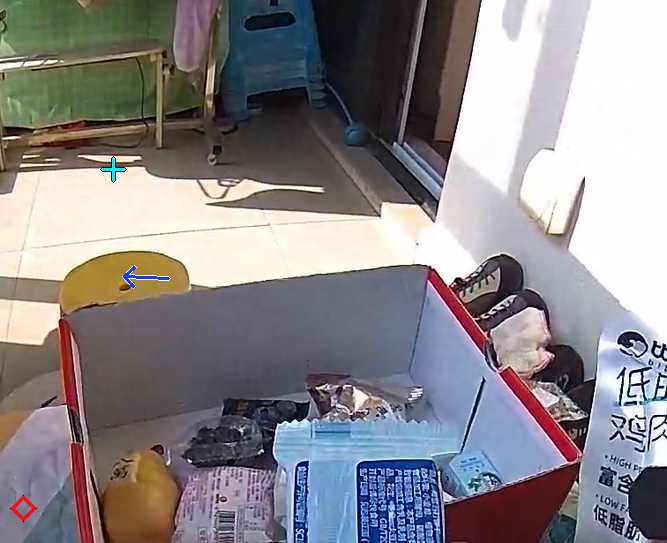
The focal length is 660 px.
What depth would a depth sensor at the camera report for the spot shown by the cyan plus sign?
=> 180.8 cm
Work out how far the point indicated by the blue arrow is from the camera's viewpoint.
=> 97.6 cm
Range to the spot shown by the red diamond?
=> 40.0 cm
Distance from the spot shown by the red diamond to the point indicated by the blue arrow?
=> 60.4 cm
